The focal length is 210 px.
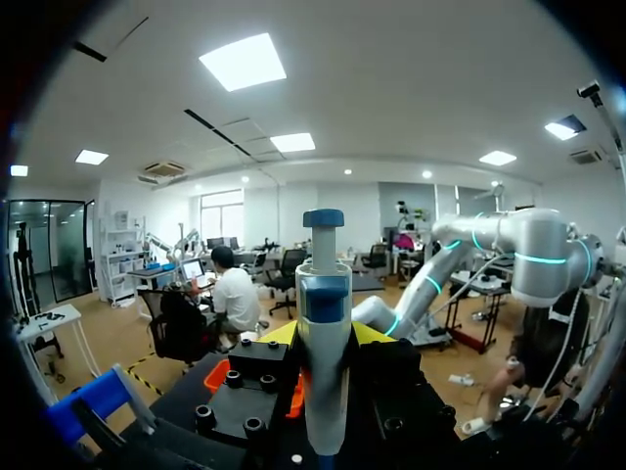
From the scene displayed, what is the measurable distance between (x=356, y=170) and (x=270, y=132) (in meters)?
2.229

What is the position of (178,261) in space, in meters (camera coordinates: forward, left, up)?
(2.362, 1.988, -0.235)

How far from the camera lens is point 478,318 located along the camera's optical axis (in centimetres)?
225.0

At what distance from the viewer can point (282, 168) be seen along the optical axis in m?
3.970

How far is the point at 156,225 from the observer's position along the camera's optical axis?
4.036 m

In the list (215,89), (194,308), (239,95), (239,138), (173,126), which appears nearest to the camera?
(194,308)

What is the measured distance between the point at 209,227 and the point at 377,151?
16.000ft

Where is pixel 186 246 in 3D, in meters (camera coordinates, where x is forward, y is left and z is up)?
(2.933, 2.274, -0.023)

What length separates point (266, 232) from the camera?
208.43 inches

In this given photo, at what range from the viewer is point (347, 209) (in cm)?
521.4

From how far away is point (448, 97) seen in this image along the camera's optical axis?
56.97 inches

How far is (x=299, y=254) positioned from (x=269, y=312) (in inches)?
41.49

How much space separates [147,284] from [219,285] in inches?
145.70

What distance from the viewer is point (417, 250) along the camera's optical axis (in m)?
4.715

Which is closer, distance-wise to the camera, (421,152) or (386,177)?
(421,152)

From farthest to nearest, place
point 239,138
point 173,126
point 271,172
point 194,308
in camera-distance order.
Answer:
point 271,172 → point 239,138 → point 173,126 → point 194,308

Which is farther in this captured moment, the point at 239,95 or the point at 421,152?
the point at 421,152

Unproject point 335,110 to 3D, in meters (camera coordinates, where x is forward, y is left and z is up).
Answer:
(2.039, -0.142, 1.558)

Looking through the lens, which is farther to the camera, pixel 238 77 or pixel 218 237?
pixel 218 237

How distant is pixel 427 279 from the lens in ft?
1.850

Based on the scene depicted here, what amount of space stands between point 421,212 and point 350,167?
7.524 feet

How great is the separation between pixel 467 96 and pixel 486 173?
119.96 inches

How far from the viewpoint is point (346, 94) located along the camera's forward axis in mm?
1711
